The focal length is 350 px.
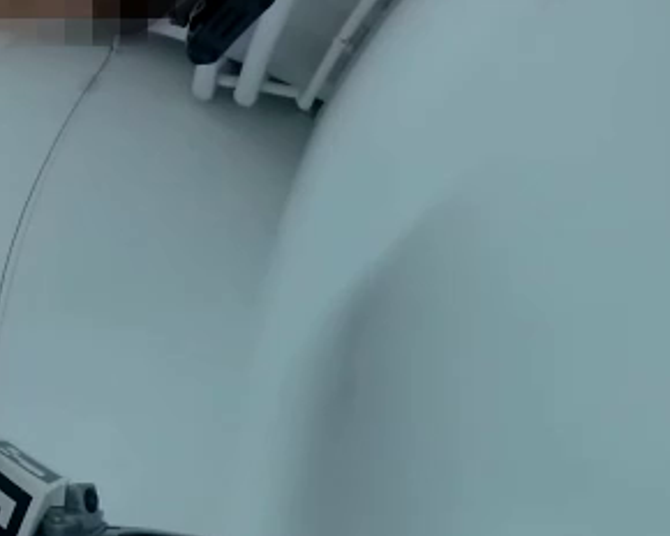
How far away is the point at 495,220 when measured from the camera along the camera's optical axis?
17.2cm

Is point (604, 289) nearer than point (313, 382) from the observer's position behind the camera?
Yes

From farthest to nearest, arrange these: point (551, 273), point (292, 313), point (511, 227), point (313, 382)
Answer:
point (292, 313)
point (313, 382)
point (511, 227)
point (551, 273)

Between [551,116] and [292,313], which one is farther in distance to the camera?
[292,313]

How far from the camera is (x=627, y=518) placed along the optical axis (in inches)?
2.18

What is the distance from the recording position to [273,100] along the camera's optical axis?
1666 millimetres

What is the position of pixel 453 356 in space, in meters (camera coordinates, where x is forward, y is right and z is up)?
(0.161, 0.058, -0.042)

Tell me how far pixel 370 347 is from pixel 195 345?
0.942m

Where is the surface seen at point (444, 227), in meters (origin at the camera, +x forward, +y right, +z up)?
(0.218, 0.067, 0.027)

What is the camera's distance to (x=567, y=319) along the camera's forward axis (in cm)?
10.7

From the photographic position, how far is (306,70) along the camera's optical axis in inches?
56.96

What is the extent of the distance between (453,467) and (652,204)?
135mm

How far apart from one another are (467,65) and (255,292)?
103.0 cm

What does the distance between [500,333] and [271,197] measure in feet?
4.452

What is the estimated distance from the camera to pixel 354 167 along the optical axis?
0.517m

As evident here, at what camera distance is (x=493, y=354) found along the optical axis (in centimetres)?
13.6

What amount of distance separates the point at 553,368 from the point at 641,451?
4.5 centimetres

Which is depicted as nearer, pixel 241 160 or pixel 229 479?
pixel 229 479

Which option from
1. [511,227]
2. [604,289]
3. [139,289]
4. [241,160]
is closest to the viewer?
[604,289]

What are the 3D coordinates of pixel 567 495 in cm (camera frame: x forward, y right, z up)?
(7.6, 7.1, -6.9)

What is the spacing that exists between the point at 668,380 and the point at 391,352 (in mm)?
172

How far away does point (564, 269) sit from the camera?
4.63 inches

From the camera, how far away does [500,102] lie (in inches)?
8.53
